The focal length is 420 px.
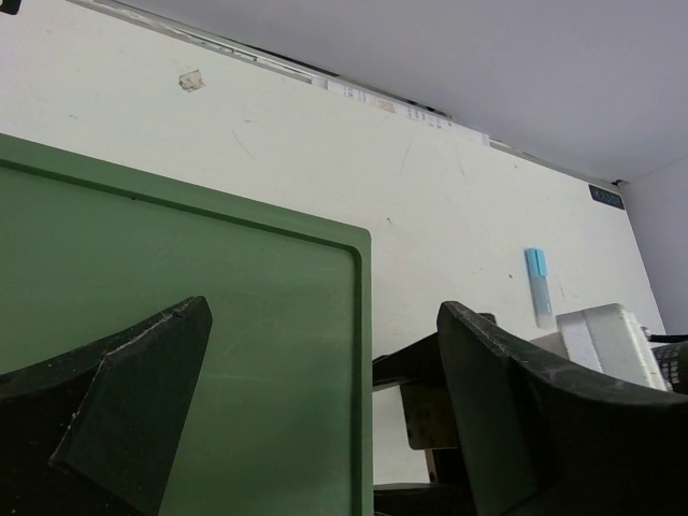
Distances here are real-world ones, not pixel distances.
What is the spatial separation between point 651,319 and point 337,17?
0.72 metres

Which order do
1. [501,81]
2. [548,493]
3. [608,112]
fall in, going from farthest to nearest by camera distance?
[608,112] > [501,81] > [548,493]

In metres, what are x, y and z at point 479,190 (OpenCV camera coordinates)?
(0.210, -0.104, 0.615)

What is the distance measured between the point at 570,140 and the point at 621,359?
70.6 cm

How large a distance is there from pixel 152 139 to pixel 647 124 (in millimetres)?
771

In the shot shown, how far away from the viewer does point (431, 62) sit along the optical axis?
1.845ft

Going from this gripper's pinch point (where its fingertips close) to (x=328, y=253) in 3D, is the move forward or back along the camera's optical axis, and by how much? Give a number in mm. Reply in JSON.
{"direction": "forward", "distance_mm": 38}

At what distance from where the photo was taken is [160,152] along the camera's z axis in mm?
399

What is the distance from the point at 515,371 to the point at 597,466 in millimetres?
27

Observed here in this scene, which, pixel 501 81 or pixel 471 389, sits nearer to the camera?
pixel 471 389

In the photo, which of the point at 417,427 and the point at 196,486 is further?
the point at 417,427

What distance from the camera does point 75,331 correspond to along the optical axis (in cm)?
13.3

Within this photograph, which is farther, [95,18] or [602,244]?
[602,244]

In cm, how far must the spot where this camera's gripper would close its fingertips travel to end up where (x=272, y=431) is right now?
4.8

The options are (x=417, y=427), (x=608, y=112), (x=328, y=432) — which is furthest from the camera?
(x=608, y=112)

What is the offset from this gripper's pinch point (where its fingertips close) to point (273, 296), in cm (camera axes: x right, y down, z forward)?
(-1.9, -0.3, 1.9)

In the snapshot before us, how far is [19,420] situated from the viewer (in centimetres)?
6.4

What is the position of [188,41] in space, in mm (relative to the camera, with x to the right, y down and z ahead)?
(-164, -246, 467)

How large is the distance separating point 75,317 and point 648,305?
2.910ft

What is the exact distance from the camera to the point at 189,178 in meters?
0.40

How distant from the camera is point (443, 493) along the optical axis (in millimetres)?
197

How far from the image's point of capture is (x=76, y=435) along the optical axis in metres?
0.08

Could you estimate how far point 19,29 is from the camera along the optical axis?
14.69 inches

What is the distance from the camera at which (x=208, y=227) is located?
0.16 meters

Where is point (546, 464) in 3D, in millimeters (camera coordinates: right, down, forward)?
(36, 35, 72)

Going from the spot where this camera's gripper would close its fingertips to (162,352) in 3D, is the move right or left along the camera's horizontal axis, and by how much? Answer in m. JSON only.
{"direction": "left", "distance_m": 0.042}

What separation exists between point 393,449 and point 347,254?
11.61 inches
